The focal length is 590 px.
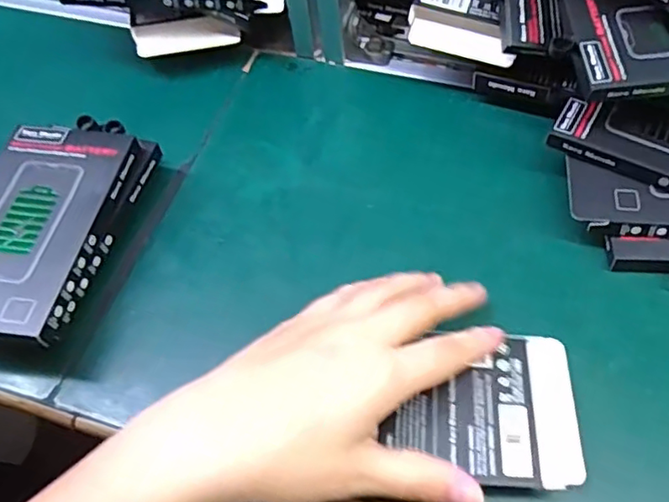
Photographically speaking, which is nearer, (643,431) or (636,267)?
(643,431)

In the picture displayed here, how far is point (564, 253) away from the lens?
0.346 meters

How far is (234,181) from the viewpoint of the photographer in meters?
0.392

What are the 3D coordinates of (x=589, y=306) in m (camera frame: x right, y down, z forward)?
(0.146, 0.032, 0.325)

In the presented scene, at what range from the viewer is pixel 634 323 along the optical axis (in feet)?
1.033

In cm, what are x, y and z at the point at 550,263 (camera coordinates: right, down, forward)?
(13.0, 0.8, 34.4)

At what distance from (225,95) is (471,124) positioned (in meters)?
0.182

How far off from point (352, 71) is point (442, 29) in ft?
0.267

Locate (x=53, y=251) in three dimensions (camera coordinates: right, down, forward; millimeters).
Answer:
(-149, -1, 330)

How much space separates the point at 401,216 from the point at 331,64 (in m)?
0.152

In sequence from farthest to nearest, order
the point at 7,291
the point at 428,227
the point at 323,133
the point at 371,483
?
the point at 323,133, the point at 428,227, the point at 7,291, the point at 371,483

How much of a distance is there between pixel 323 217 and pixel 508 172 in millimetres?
127

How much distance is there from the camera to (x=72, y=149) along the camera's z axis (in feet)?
1.198

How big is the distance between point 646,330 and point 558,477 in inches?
4.02

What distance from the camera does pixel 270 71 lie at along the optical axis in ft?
1.477

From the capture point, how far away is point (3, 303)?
1.033ft

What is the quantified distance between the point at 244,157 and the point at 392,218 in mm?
111

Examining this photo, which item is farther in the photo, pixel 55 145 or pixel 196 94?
pixel 196 94

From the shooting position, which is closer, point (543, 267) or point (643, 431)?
point (643, 431)

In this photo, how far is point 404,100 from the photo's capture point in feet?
1.391

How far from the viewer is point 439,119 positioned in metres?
0.410

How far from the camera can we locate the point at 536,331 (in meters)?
0.317

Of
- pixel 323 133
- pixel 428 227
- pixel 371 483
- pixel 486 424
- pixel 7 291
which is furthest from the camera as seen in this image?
pixel 323 133
